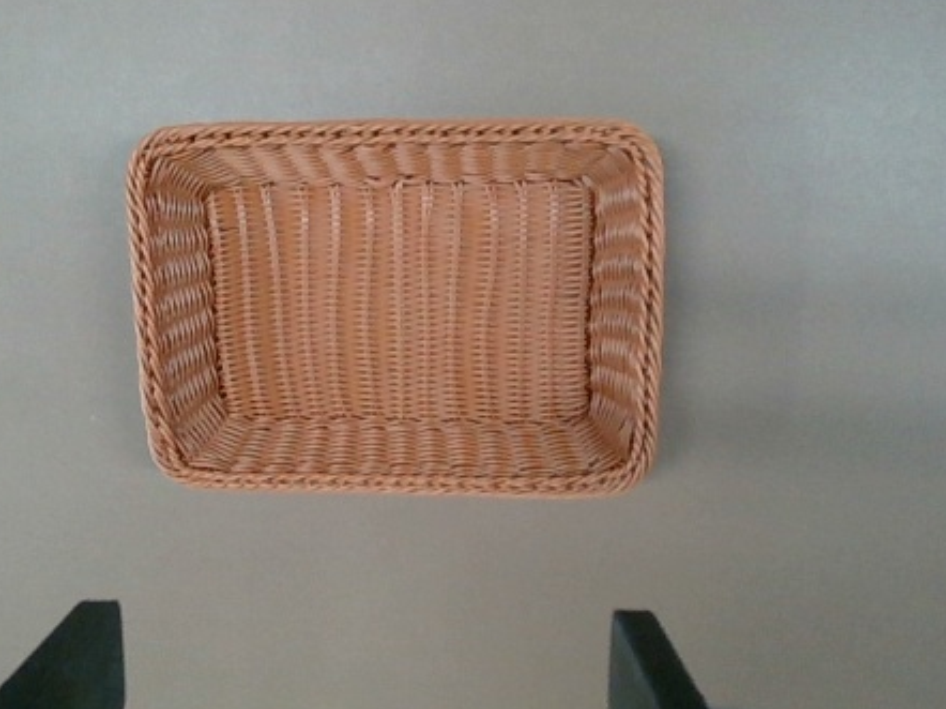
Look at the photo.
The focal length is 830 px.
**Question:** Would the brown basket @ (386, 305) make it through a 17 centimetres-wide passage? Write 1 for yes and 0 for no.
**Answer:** 0

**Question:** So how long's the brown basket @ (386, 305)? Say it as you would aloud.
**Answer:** thirty-four centimetres

